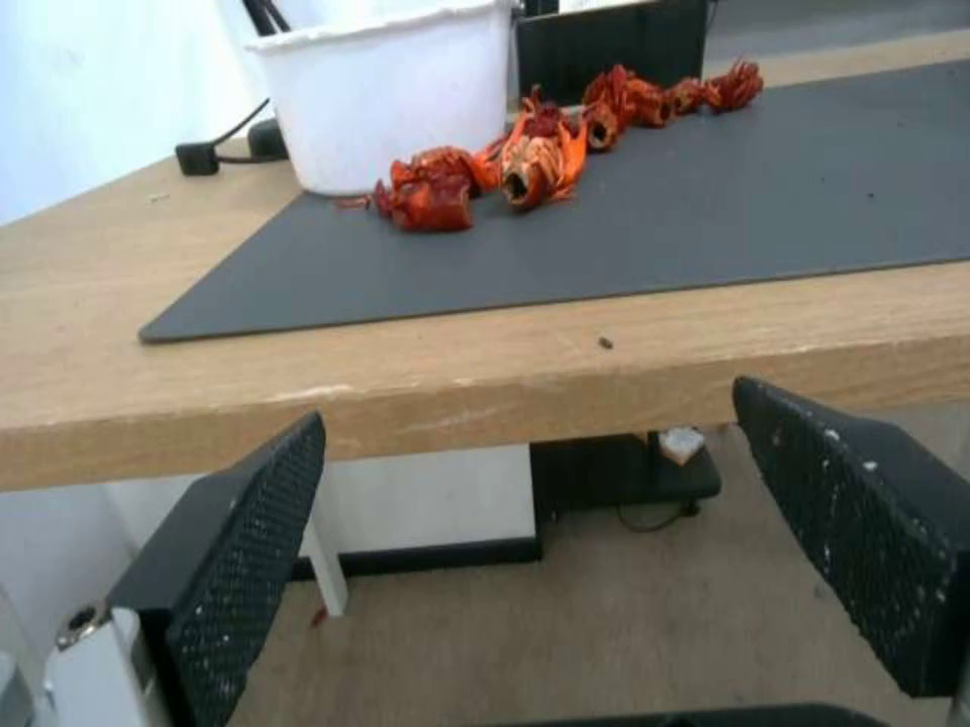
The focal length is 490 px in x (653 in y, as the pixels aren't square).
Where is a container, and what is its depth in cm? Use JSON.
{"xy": [372, 92], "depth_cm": 33.8}
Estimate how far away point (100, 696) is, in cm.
6.2
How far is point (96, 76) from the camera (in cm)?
73.7
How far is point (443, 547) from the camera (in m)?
1.13
